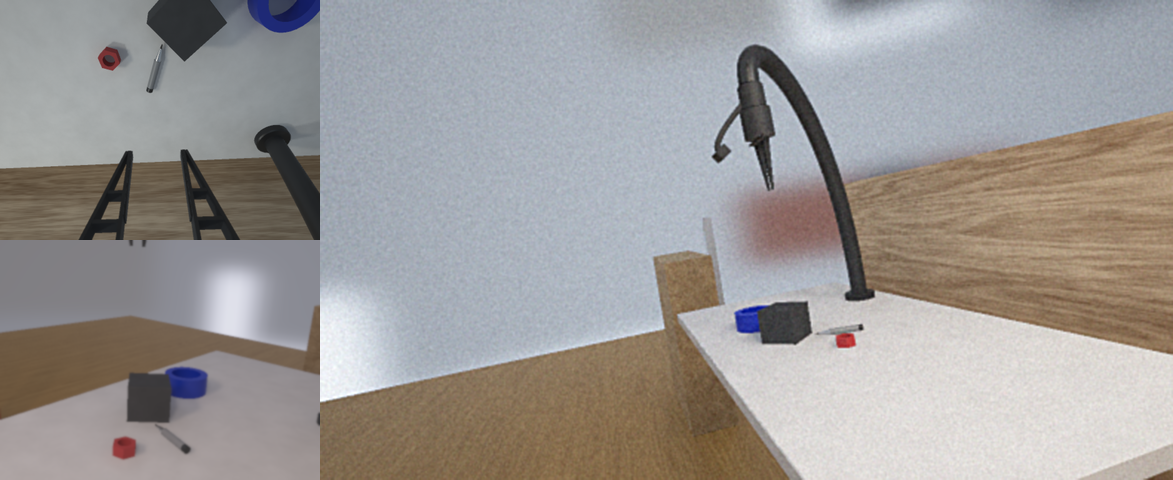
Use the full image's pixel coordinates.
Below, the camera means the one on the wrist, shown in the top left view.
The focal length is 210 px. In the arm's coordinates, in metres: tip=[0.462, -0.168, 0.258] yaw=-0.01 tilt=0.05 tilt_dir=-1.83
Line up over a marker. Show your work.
Marker: pixel (154, 71)
Going straight down, the gripper lands at: (156, 24)
Gap right in the image ≈ -0.004 m
Gap up in the image ≈ -0.109 m
Image right, in the arm's axes = (cos(yaw), sin(yaw)) = (cos(-0.01), sin(-0.01)) = (1.000, -0.010)
Image up, in the arm's axes = (-sin(yaw), cos(yaw)) = (0.010, 1.000)
Move = gap right × image right + gap up × image up = -0.004 × (1.000, -0.010) + (-0.109) × (0.010, 1.000) = (-0.005, -0.109) m
Goal = tip + move = (0.462, -0.168) + (-0.005, -0.109) = (0.457, -0.277) m
Distance to move = √((-0.005)² + (-0.109)²) = 0.109 m
Already lined up (within 0.02 m)? 0.109 ≥ 0.02, so no
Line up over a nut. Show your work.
Nut: pixel (107, 63)
Going straight down, the gripper lands at: (156, 24)
Gap right in the image ≈ -0.102 m
Gap up in the image ≈ -0.093 m
Image right, in the arm's axes = (cos(yaw), sin(yaw)) = (cos(-0.01), sin(-0.01)) = (1.000, -0.010)
Image up, in the arm's axes = (-sin(yaw), cos(yaw)) = (0.010, 1.000)
Move = gap right × image right + gap up × image up = -0.102 × (1.000, -0.010) + (-0.093) × (0.010, 1.000) = (-0.103, -0.092) m
Goal = tip + move = (0.462, -0.168) + (-0.103, -0.092) = (0.359, -0.260) m
Distance to move = √((-0.103)² + (-0.092)²) = 0.138 m
Already lined up (within 0.02 m)? 0.138 ≥ 0.02, so no
